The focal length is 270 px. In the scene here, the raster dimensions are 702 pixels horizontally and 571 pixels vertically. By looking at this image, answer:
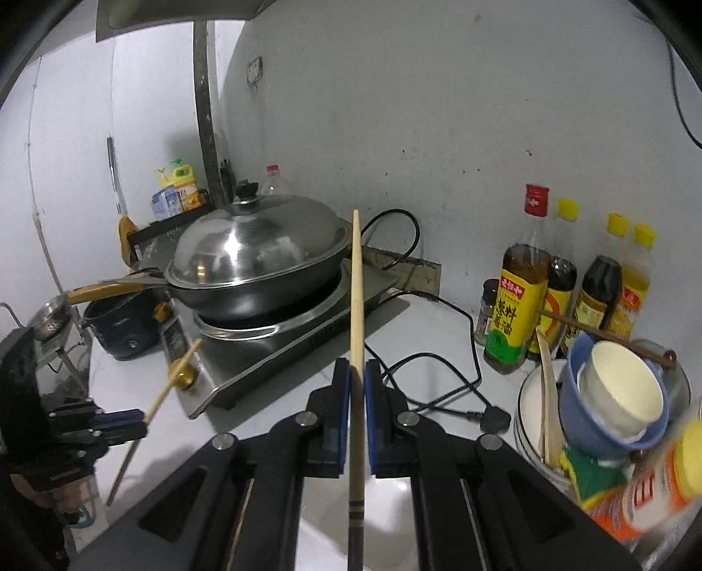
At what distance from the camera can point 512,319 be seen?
0.992ft

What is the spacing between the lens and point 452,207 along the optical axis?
1.420ft

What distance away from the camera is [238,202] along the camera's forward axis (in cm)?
38.3

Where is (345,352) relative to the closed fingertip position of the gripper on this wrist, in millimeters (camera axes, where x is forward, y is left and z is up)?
(300, 17, -57)

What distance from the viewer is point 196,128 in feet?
2.819

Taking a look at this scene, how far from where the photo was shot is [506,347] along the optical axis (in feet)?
1.061

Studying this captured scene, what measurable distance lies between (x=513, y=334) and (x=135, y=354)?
714mm

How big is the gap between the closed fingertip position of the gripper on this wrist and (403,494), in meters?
0.198

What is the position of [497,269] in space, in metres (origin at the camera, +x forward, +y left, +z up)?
(0.420, -0.247, 0.044)

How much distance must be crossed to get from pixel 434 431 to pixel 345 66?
2.066ft

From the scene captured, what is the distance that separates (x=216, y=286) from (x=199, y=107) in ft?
3.092

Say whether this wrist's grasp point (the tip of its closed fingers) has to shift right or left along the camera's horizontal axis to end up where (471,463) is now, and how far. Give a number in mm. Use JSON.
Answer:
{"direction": "right", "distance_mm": 32}

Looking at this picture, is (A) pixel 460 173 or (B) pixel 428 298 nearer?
(A) pixel 460 173

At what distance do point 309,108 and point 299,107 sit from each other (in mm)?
41

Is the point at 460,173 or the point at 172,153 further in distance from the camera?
the point at 172,153

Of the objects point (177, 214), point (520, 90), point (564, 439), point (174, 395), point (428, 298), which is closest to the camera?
point (564, 439)

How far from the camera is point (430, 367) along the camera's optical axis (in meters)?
0.381

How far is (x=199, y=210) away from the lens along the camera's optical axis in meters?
0.879

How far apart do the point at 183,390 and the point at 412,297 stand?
0.453 metres

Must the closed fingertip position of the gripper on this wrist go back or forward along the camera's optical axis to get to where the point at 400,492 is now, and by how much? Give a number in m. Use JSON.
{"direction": "forward", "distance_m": 0.092}

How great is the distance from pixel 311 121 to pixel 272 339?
0.527 meters

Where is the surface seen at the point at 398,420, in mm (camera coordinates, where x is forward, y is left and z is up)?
(80, -14, -41)

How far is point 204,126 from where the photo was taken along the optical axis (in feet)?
2.530

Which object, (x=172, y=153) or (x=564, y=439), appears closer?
(x=564, y=439)

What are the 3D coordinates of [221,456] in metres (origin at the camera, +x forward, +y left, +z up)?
(0.061, 0.038, -0.047)

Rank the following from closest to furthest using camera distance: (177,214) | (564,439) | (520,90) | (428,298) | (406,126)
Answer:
(564,439) → (520,90) → (406,126) → (428,298) → (177,214)

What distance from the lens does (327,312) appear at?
1.266ft
